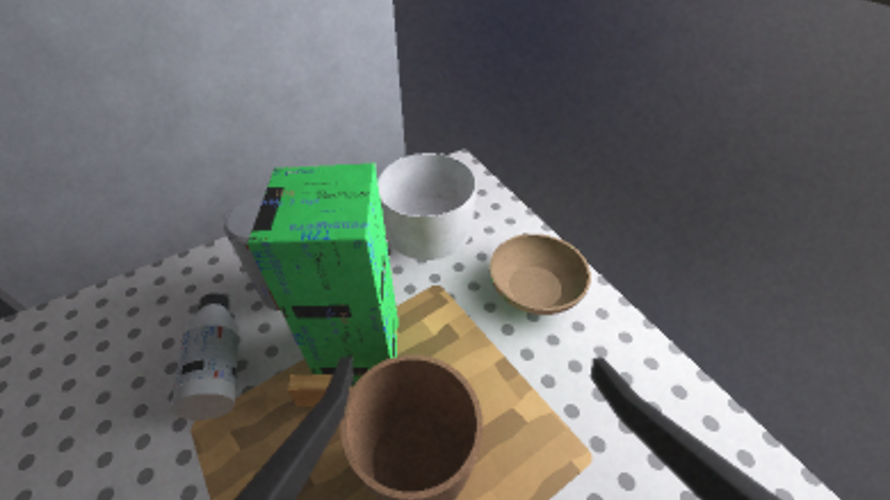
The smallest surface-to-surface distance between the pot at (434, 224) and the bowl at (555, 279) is 4.7 centimeters.
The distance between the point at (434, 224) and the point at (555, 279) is 15.4 centimeters.
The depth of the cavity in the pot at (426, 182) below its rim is 7.1 centimeters.
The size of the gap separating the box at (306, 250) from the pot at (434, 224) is 8.5 centimeters.
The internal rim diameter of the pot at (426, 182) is 11.5 centimeters.
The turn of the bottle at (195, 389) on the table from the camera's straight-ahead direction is 16 deg.
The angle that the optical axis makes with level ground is 48 deg.
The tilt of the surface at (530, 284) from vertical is 90 deg.
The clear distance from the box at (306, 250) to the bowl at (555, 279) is 10.7 centimeters.
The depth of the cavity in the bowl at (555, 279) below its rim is 3.1 centimeters.
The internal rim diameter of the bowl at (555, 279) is 10.1 centimeters.
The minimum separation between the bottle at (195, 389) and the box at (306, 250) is 7.5 centimeters.
